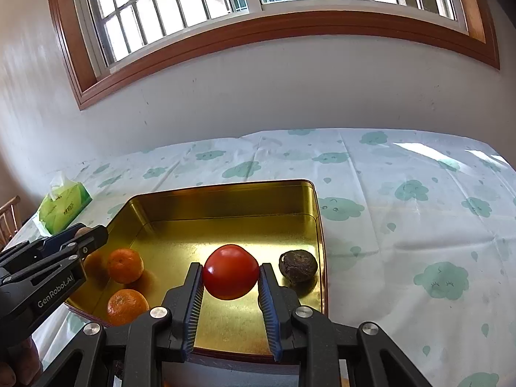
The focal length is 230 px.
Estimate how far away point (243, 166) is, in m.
0.382
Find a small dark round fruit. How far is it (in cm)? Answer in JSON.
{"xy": [297, 266], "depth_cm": 17.5}
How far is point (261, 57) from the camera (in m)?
0.471
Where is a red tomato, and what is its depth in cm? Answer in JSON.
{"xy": [230, 271], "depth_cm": 10.6}
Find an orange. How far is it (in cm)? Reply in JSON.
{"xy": [124, 263], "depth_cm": 21.6}
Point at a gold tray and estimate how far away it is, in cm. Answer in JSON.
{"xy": [175, 229], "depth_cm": 28.8}
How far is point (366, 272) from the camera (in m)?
0.174
